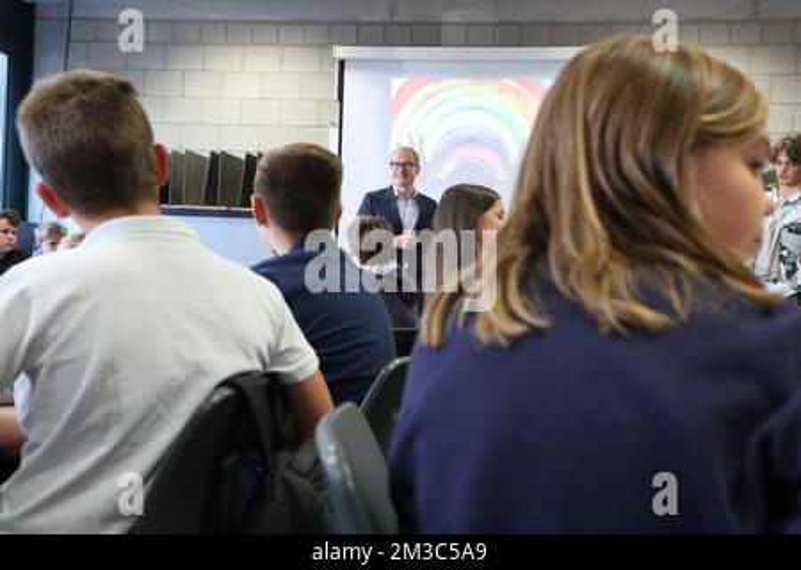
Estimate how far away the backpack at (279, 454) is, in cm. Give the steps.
Opposite edges: (274, 374), (280, 534)
Physical span ≈ 24.9 cm
Span in the image = √((280 - 274)² + (534 - 374)²) = 160 px
Focal length ≈ 810 px
Distance from the camera = focal length · physical span / span in the image = 810 · 24.9 / 160 = 126.1 cm
